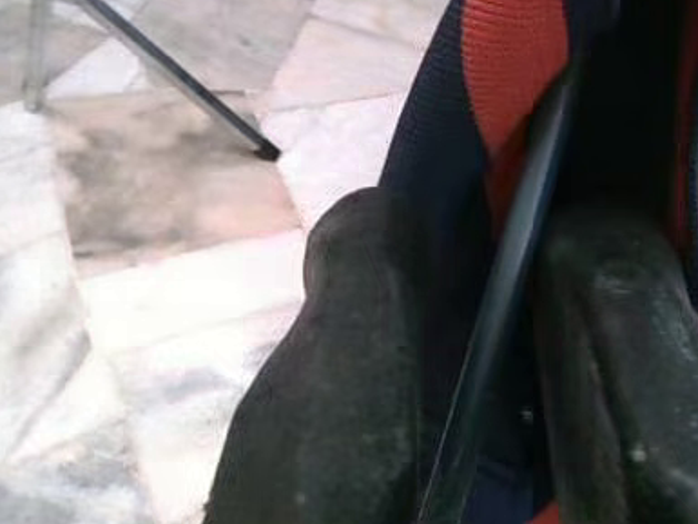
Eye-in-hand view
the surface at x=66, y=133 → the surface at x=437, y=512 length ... 1154 mm
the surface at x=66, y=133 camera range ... 1130 mm
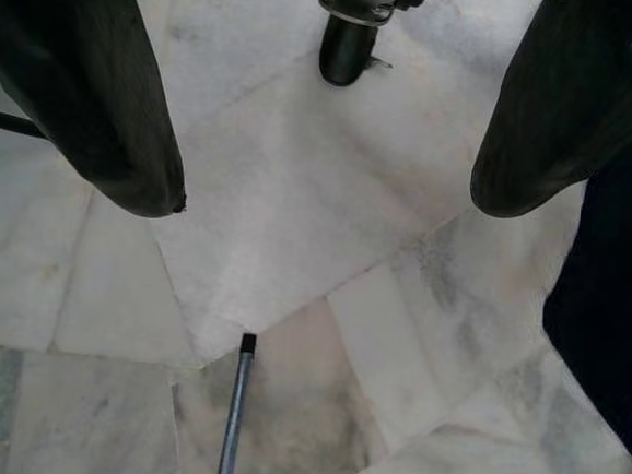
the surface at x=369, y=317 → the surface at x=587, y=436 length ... 440 mm
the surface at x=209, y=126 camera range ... 627 mm
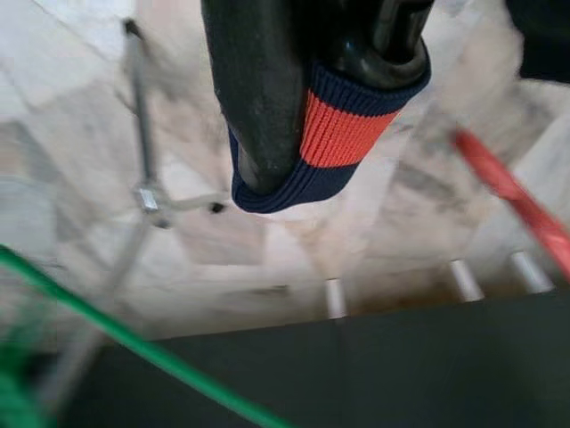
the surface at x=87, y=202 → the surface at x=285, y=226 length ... 518 mm
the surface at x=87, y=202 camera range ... 908 mm
